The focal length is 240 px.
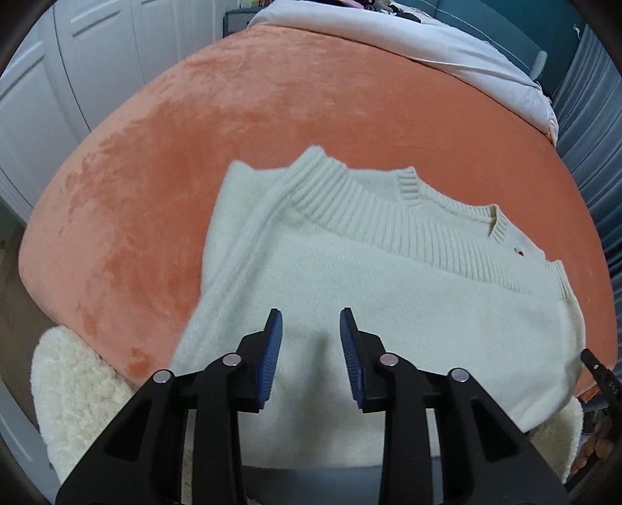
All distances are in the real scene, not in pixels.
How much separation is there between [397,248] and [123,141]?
356mm

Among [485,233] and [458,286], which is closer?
[458,286]

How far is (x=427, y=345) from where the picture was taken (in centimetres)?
14.9

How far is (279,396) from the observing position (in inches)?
5.00

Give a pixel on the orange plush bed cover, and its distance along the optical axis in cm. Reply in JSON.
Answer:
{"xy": [194, 136], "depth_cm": 24.1}

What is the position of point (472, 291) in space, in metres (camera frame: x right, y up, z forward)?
(0.147, -0.035, 0.178)

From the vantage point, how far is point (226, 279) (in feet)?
0.463

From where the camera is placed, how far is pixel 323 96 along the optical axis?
0.327m

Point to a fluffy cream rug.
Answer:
[74,389]

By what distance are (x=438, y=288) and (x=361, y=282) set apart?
0.225 feet

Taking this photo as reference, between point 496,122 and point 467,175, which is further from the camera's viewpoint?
point 496,122

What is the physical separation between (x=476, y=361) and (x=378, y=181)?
19.4 centimetres

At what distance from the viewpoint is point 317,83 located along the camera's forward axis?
351mm

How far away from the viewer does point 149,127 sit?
0.787 feet

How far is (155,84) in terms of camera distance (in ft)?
0.989

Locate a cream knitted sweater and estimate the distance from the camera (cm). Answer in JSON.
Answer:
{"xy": [389, 311], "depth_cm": 15.9}

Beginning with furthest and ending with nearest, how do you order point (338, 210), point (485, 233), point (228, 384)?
1. point (485, 233)
2. point (338, 210)
3. point (228, 384)

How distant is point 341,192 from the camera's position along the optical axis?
0.656 ft

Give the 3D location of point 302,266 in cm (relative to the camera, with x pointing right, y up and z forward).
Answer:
(-0.5, -0.9, 16.8)

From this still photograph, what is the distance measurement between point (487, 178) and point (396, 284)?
32.3cm
